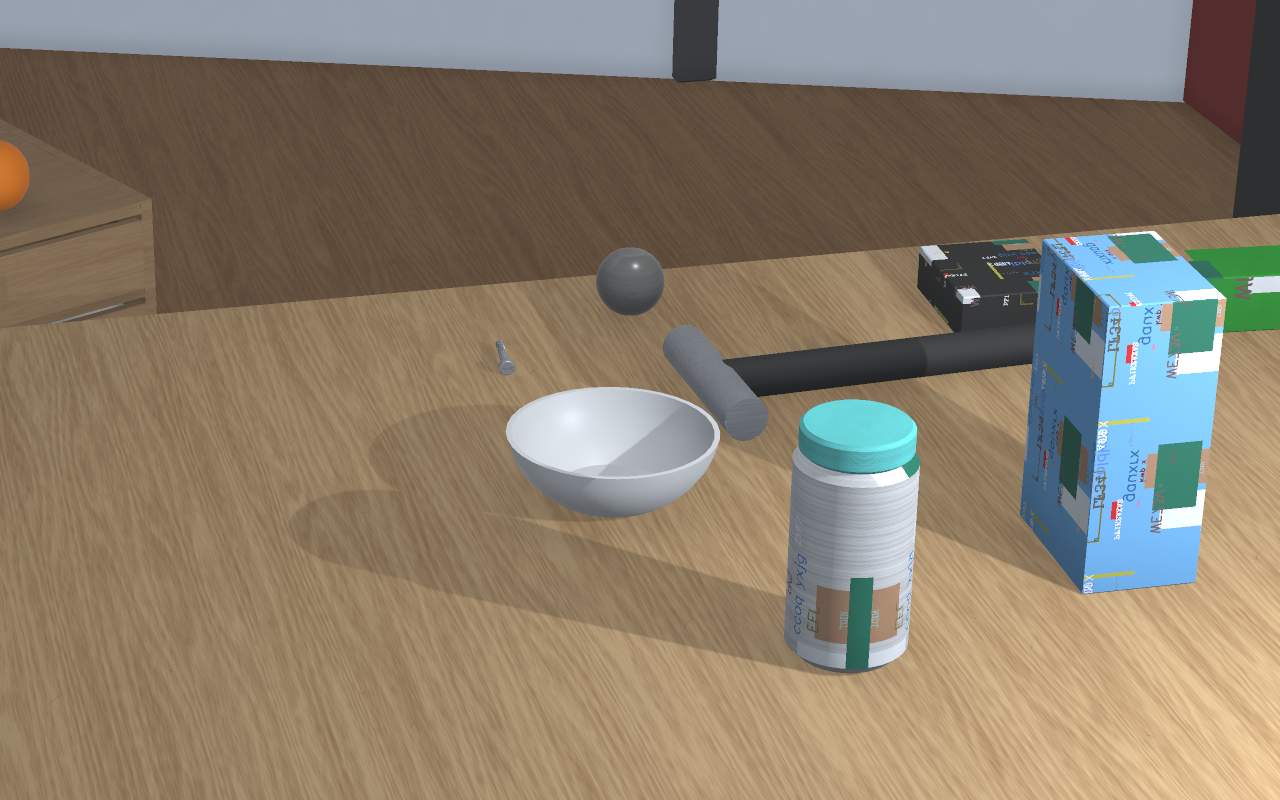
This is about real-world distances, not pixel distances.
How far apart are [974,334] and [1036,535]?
0.217 m

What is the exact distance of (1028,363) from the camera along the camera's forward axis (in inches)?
74.65

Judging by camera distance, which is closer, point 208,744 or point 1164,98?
point 208,744

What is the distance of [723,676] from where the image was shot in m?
1.552

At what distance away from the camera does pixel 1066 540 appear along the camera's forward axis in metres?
1.653

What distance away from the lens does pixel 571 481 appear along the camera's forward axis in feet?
5.469

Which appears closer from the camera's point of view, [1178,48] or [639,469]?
[639,469]

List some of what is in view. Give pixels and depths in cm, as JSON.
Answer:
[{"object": "hammer", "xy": [831, 367], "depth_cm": 184.9}, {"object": "jar", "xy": [851, 536], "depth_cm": 151.9}]

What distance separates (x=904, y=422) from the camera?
1.529 m

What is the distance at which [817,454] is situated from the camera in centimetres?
151.3

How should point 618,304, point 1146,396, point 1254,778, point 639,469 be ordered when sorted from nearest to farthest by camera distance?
point 1254,778
point 1146,396
point 639,469
point 618,304

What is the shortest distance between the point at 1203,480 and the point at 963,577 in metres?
0.135

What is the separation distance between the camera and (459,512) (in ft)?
5.604

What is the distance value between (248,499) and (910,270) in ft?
1.721

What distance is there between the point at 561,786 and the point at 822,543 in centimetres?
18.1

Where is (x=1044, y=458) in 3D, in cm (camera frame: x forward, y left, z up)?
(167.5, -21.7, -3.1)

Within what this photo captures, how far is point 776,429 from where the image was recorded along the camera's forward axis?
1.813m

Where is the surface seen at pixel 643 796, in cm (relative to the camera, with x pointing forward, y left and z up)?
(145.0, -0.2, -18.4)
